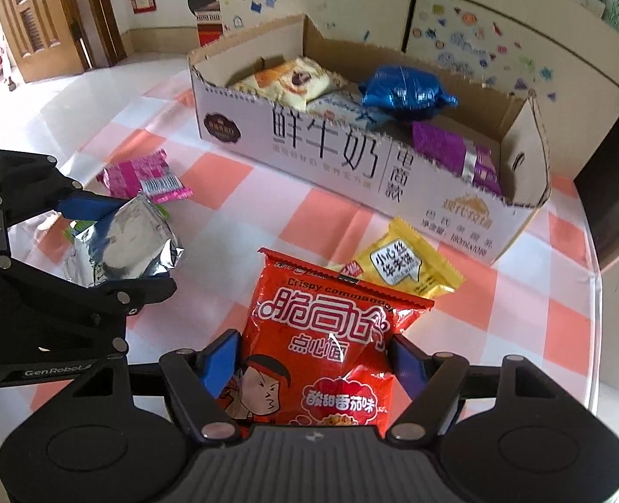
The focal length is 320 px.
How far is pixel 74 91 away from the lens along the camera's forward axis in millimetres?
949

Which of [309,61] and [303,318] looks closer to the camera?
[303,318]

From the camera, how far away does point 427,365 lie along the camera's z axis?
93 millimetres

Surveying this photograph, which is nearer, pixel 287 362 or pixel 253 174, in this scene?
pixel 287 362

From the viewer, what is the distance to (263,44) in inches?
11.22

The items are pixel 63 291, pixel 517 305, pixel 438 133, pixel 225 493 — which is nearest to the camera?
pixel 225 493

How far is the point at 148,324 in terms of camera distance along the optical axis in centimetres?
19.5

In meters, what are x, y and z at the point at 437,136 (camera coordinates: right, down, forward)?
(0.103, -0.093, 0.234)

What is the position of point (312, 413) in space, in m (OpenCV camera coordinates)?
(0.001, 0.062, 0.112)

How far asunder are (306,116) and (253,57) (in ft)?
0.464

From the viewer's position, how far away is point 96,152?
0.287 meters

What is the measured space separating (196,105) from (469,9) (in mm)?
289

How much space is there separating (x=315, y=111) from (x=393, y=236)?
136mm

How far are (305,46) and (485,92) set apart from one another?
224 mm

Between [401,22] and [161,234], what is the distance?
0.325 m

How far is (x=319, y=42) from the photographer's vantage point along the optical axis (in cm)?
33.9

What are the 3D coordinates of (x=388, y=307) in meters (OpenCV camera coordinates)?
(0.033, 0.023, 0.130)

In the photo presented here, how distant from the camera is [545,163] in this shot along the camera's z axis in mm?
180

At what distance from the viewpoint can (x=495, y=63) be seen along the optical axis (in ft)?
0.863

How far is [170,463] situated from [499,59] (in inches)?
15.60

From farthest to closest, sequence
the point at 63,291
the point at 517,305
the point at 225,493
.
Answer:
1. the point at 517,305
2. the point at 63,291
3. the point at 225,493

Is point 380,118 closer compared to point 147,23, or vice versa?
point 380,118

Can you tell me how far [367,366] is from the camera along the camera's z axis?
121 mm
